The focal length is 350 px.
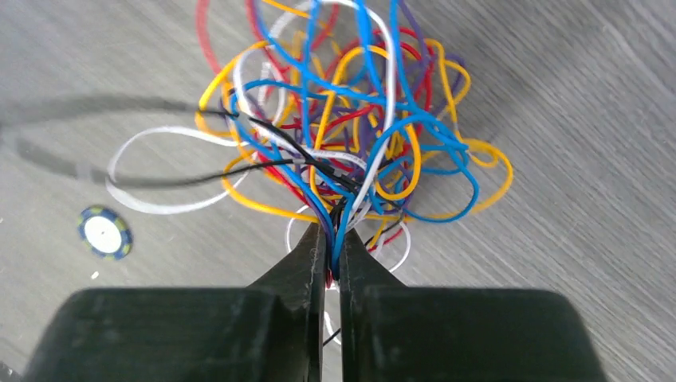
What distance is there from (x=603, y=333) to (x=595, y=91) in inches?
5.14

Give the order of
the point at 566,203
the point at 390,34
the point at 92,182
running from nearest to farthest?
1. the point at 390,34
2. the point at 566,203
3. the point at 92,182

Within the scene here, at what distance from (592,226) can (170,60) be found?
8.88 inches

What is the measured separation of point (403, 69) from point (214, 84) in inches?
3.62

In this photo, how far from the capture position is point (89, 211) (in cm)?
22.6

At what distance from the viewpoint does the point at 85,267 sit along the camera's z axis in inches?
9.90

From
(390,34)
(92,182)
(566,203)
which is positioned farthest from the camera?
(92,182)

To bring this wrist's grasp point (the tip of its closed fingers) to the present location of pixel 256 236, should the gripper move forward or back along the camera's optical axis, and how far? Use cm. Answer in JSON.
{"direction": "forward", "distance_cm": 5.8}

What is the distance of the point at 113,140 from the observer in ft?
0.666

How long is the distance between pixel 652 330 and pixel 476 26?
18.0cm

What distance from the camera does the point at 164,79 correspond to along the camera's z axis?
18.2 cm

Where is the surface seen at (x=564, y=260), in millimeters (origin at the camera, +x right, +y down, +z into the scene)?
(114, 35, 173)

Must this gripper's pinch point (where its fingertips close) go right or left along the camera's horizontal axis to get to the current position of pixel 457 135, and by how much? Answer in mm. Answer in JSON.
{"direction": "right", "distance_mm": 58}

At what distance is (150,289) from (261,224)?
172 mm

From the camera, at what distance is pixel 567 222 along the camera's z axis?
0.543ft

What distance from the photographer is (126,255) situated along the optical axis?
234 mm

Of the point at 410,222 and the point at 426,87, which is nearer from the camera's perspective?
the point at 426,87

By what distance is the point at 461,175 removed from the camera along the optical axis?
0.168 metres

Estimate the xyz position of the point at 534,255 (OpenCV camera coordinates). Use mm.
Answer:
(100, 32, 175)

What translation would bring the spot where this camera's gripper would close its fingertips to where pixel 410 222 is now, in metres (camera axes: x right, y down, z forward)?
(0.041, -0.001, 0.033)

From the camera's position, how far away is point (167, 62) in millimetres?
177

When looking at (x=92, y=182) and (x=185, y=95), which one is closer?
(x=185, y=95)

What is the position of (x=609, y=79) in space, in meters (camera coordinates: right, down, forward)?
(0.111, -0.047, 0.140)

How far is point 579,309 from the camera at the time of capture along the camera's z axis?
182 mm

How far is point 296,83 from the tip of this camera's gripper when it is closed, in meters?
0.070

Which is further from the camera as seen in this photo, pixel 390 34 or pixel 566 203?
pixel 566 203

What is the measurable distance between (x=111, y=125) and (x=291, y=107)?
11.6 centimetres
